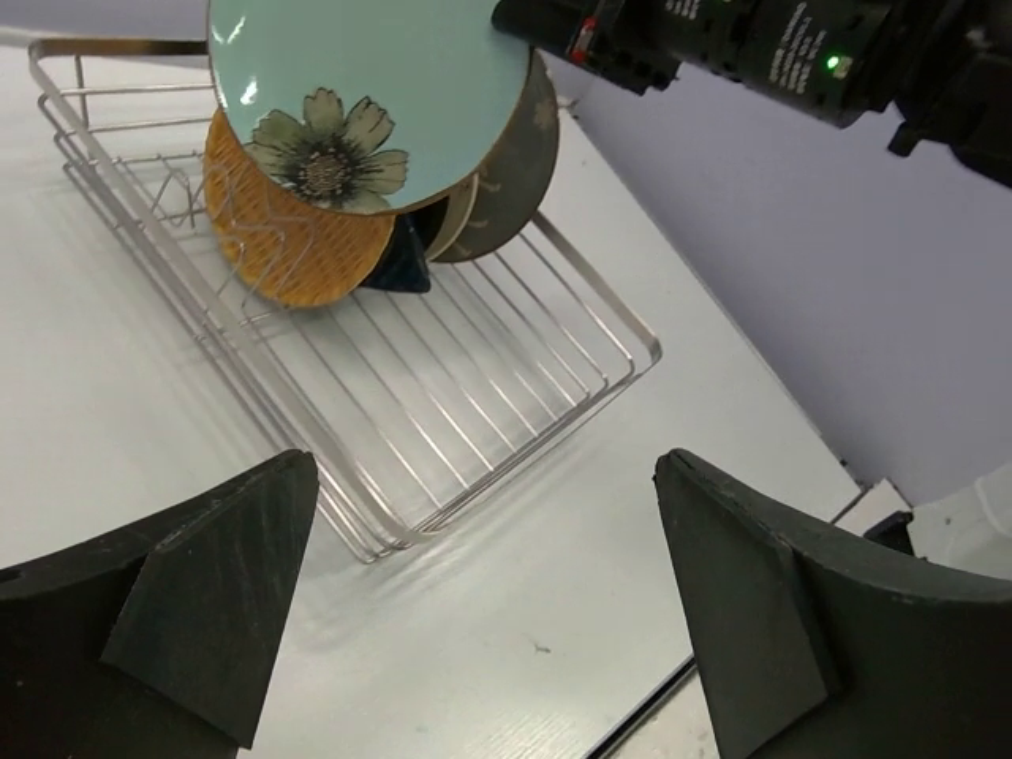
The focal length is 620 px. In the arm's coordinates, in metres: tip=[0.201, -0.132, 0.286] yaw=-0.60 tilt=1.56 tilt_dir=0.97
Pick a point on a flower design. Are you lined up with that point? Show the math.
Flower design: pixel (321, 157)
Spot straight below the gripper: (268, 694)
Offset right in the picture ≈ -0.060 m, ignoring height (the point only appears right of the landing spot because of the viewpoint)
Offset up in the picture ≈ 0.261 m
Picture right, in the arm's axes = (cos(yaw), sin(yaw)) = (cos(-0.60), sin(-0.60)) = (0.825, -0.565)
Picture up, in the arm's axes = (-sin(yaw), cos(yaw)) = (0.565, 0.825)
Move = offset right × picture right + offset up × picture up = -0.060 × (0.825, -0.565) + 0.261 × (0.565, 0.825) = (0.098, 0.249) m
Target = tip + move = (0.201, -0.132) + (0.098, 0.249) = (0.299, 0.117) m
Distance to move = √(0.098² + 0.249²) = 0.268 m
Lined up (within 0.02 m)? 0.268 ≥ 0.02, so no
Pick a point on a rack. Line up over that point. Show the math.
Rack: pixel (422, 399)
Spot straight below the gripper: (268, 694)
Offset right in the picture ≈ 0.071 m
Offset up in the picture ≈ 0.231 m
Picture right, in the arm's axes = (cos(yaw), sin(yaw)) = (cos(-0.60), sin(-0.60)) = (0.825, -0.565)
Picture up, in the arm's axes = (-sin(yaw), cos(yaw)) = (0.565, 0.825)
Move = offset right × picture right + offset up × picture up = 0.071 × (0.825, -0.565) + 0.231 × (0.565, 0.825) = (0.189, 0.150) m
Target = tip + move = (0.201, -0.132) + (0.189, 0.150) = (0.390, 0.018) m
Distance to move = √(0.189² + 0.150²) = 0.241 m
Already lined up (within 0.02 m)? 0.241 ≥ 0.02, so no
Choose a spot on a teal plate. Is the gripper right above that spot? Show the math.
Teal plate: pixel (367, 103)
Spot straight below the gripper: (268, 694)
Offset right in the picture ≈ -0.045 m, ignoring height (the point only appears right of the landing spot because of the viewpoint)
Offset up in the picture ≈ 0.280 m
Picture right, in the arm's axes = (cos(yaw), sin(yaw)) = (cos(-0.60), sin(-0.60)) = (0.825, -0.565)
Picture up, in the arm's axes = (-sin(yaw), cos(yaw)) = (0.565, 0.825)
Move = offset right × picture right + offset up × picture up = -0.045 × (0.825, -0.565) + 0.280 × (0.565, 0.825) = (0.121, 0.256) m
Target = tip + move = (0.201, -0.132) + (0.121, 0.256) = (0.322, 0.124) m
Distance to move = √(0.121² + 0.256²) = 0.283 m
Lined up (within 0.02 m)? 0.283 ≥ 0.02, so no
